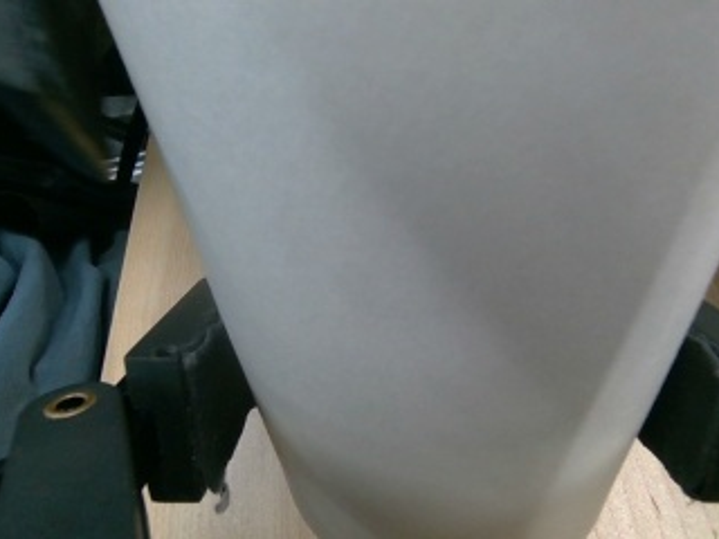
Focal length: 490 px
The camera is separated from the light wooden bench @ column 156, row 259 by 26 cm.
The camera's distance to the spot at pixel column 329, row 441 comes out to 7 cm.
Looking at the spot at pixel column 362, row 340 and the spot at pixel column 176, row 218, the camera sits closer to the spot at pixel column 362, row 340.
